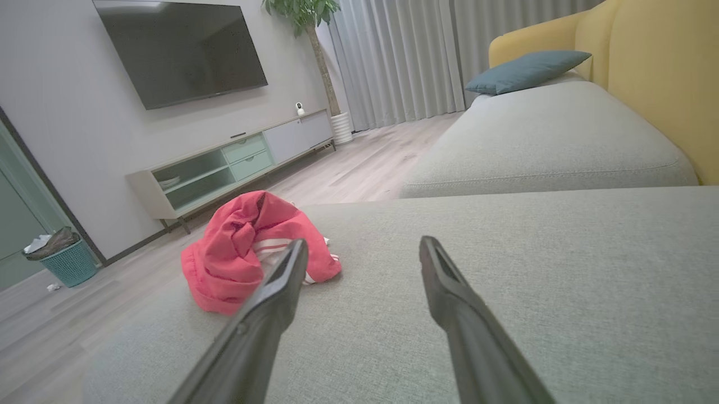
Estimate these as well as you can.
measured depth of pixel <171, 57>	2.07m
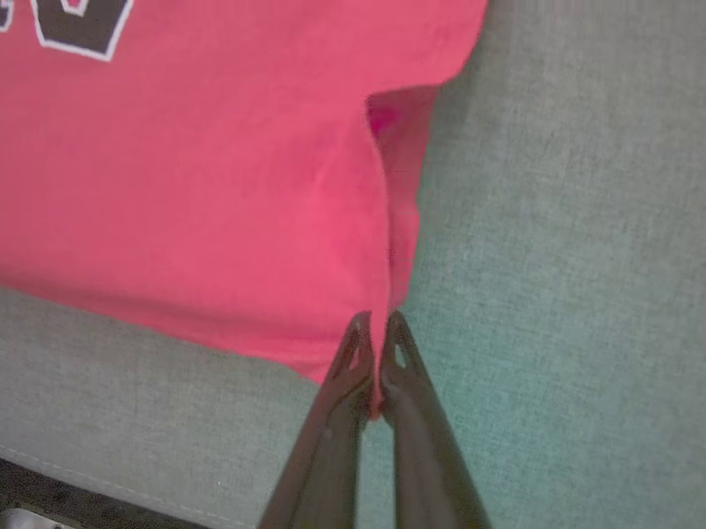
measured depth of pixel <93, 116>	0.15m
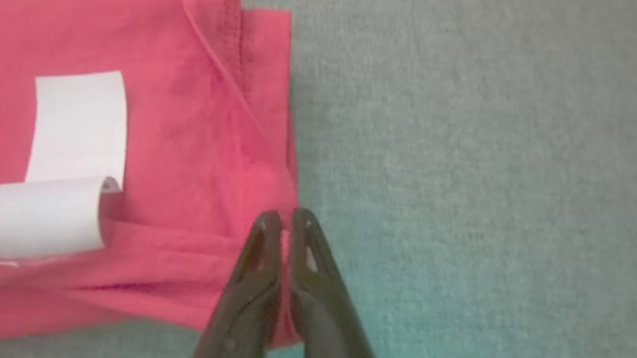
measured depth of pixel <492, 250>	0.14m
